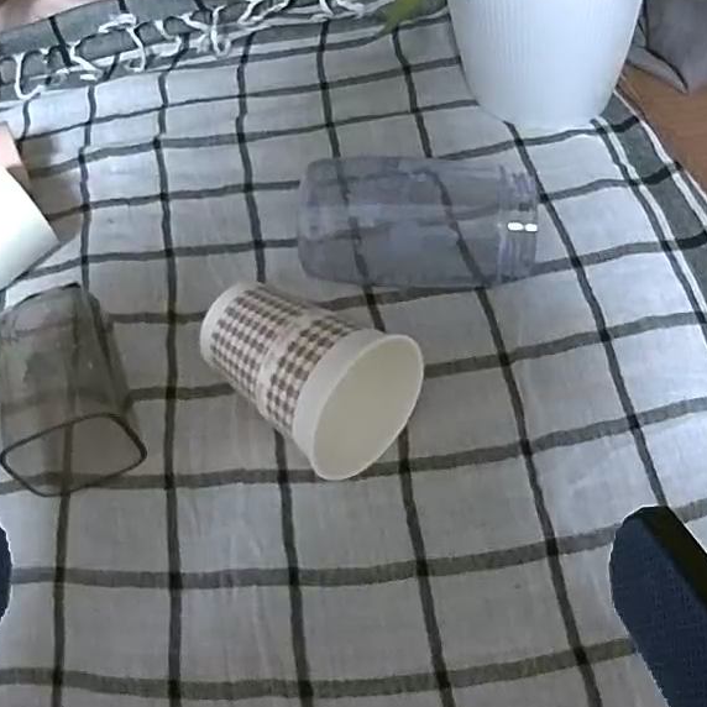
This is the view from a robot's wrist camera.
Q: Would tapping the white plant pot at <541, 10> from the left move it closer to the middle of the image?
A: No.
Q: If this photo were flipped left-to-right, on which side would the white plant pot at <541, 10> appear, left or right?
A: Left.
